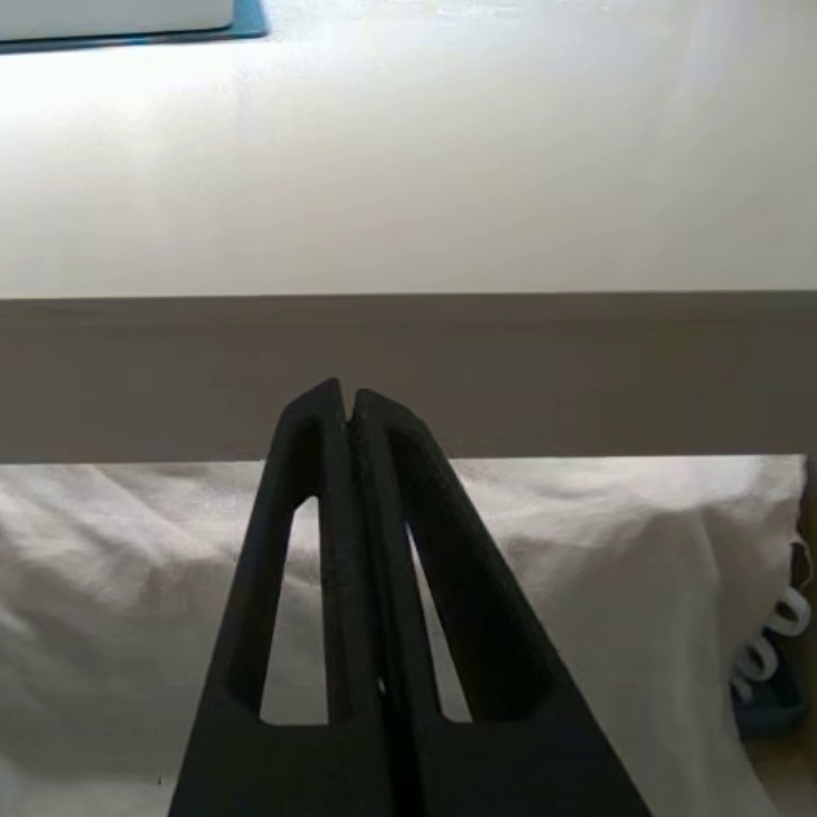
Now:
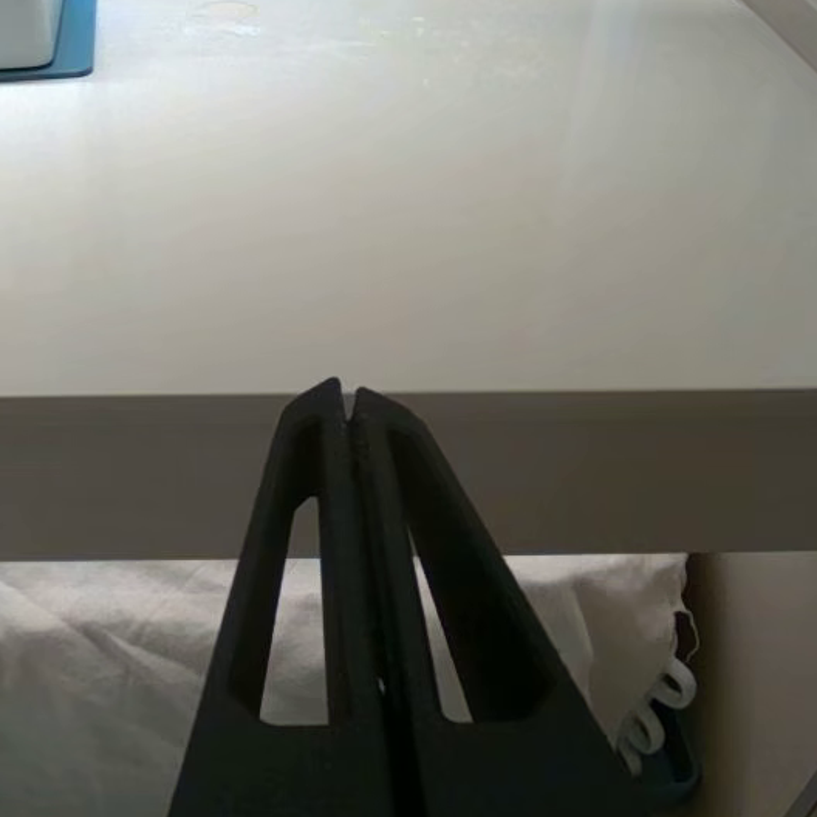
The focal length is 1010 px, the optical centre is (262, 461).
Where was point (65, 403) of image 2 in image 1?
[326, 300]
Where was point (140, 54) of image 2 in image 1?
[304, 19]
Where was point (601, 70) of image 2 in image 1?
[737, 29]
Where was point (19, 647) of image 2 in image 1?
[178, 574]
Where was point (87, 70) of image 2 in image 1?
[262, 32]
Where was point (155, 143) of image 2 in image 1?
[343, 92]
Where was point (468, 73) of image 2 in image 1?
[614, 33]
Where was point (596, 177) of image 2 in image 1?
[754, 118]
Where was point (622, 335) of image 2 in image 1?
[808, 245]
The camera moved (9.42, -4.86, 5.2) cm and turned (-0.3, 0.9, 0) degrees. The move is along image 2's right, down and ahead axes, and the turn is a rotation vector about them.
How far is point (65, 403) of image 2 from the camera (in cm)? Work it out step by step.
Match in image 1: (326, 300)
Lens distortion: small
Corrected for the turn = (326, 300) rotated by (0.3, -0.9, 0) degrees = (310, 295)
Shift in x = 310 - 65 = 245 px
Pixels from centre = 310 - 262 = 48 px
Depth = (focal length × move right - pixels from centre × move ahead) / shift = (1010 × 9.42 - 48 × 5.2) / 245 = (9514.2 - 249.6) / 245 = 9264.6 / 245 = 37.8 cm
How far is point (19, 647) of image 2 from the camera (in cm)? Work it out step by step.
Match in image 1: (178, 574)
Lens distortion: small
Corrected for the turn = (178, 574) rotated by (0.3, -0.9, 0) degrees = (162, 569)
Shift in x = 162 - 19 = 143 px
Pixels from centre = 162 - 262 = -100 px
Depth = (focal length × move right - pixels from centre × move ahead) / shift = (1010 × 9.42 - (-100) × 5.2) / 143 = (9514.2 - (-520)) / 143 = 10034.2 / 143 = 70.2 cm
